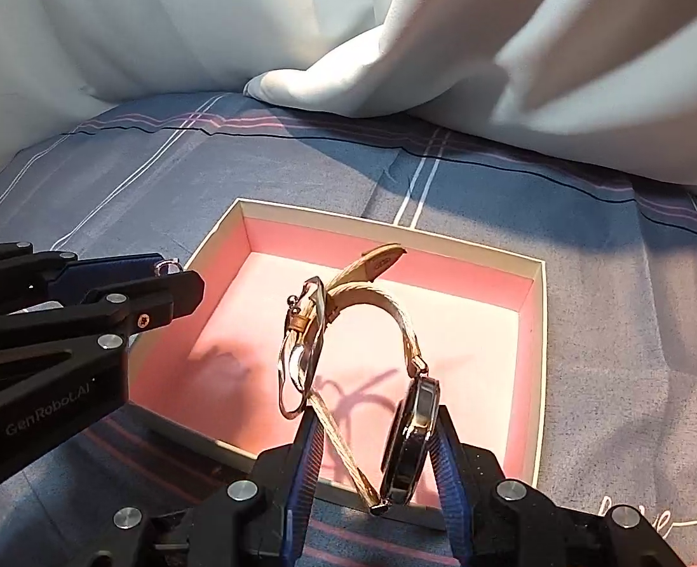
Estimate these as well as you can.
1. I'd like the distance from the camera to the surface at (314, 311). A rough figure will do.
12 centimetres
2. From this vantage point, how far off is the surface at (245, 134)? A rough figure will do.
41 centimetres
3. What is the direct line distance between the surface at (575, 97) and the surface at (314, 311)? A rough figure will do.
26 centimetres
